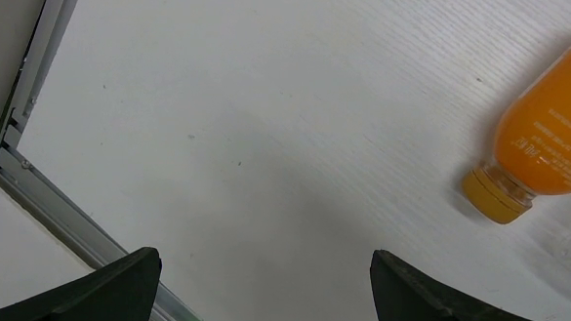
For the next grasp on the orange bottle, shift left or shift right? Relative to the gripper, the orange bottle is on the right.
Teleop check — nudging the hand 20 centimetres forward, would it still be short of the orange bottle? no
